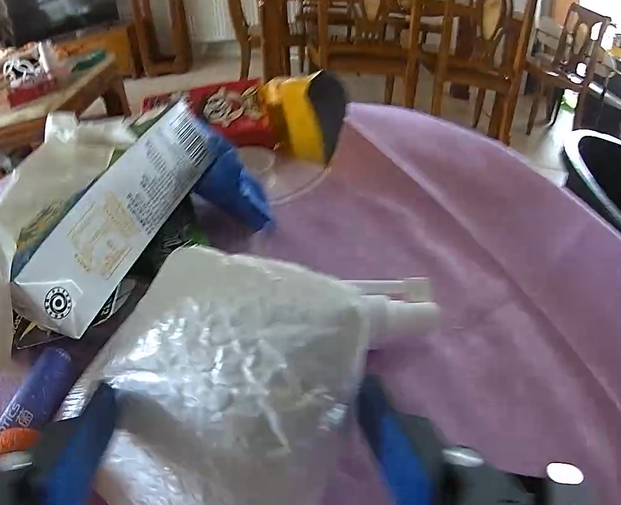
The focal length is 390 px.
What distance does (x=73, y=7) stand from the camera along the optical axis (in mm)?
2368

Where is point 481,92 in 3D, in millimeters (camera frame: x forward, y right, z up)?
(2050, 1075, 969)

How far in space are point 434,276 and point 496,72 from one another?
187.8 cm

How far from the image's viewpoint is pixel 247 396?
0.321 ft

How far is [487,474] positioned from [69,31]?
12.406ft

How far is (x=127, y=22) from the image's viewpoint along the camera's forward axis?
2509mm

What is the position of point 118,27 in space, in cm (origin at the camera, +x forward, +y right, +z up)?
(244.4, -142.4, 185.9)

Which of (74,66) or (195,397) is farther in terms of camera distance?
(74,66)

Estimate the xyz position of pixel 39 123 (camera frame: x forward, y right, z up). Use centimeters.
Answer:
(121.2, -105.0, 55.3)

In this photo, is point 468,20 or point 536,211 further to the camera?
point 468,20

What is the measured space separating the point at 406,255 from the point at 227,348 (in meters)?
0.125

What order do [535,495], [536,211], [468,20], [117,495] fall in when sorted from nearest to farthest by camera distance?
[535,495], [117,495], [536,211], [468,20]

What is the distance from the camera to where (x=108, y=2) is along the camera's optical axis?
241.2 centimetres

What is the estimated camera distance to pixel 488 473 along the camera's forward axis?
67mm

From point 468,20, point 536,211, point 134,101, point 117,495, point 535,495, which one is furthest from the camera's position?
point 134,101

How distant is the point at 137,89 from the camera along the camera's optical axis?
2520 millimetres

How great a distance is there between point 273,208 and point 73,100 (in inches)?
65.02

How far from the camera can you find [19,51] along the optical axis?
1.488m

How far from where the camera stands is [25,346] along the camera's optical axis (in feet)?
0.473

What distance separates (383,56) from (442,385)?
169.5 cm

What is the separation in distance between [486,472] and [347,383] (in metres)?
0.046

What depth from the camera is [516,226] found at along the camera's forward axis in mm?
216
